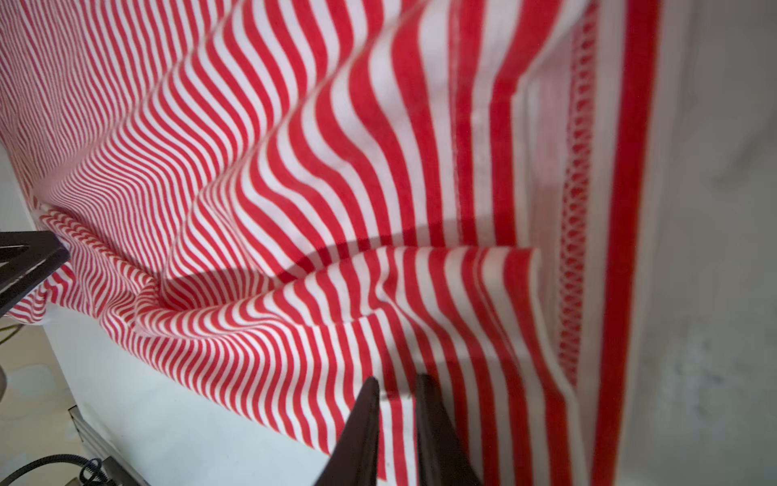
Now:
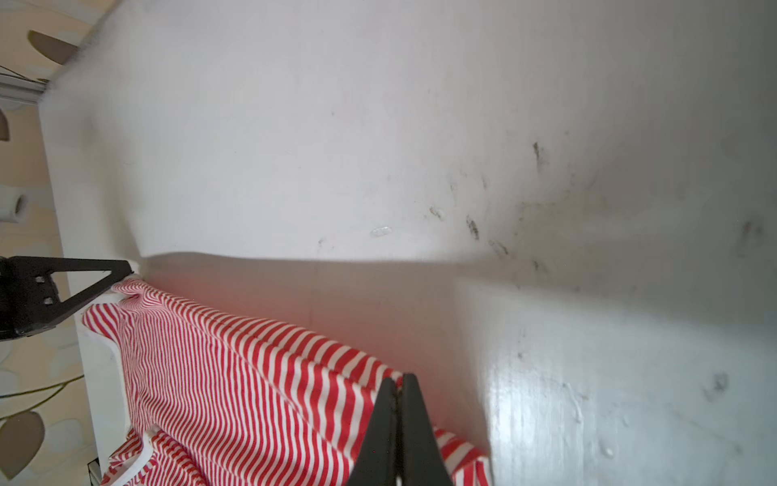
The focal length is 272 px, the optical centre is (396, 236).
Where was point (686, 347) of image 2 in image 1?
out of view
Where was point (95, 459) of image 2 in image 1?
[74, 406]
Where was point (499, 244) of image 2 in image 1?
out of view
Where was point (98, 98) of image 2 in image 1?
out of view
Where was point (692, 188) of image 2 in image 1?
out of view
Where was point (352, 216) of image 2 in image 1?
out of view
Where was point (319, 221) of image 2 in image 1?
out of view
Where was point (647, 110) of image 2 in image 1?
out of view
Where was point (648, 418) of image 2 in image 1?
out of view
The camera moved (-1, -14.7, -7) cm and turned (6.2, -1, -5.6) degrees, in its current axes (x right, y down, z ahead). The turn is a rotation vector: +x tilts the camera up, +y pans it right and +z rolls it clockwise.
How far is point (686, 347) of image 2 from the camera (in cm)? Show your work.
Same point in image 1: out of view, so can't triangulate
Estimated depth: about 9.1 cm
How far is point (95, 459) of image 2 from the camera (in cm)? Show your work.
Same point in image 1: (74, 406)
Lens distortion: small, but non-square pixels can throw off triangulation
Estimated depth: about 61.5 cm
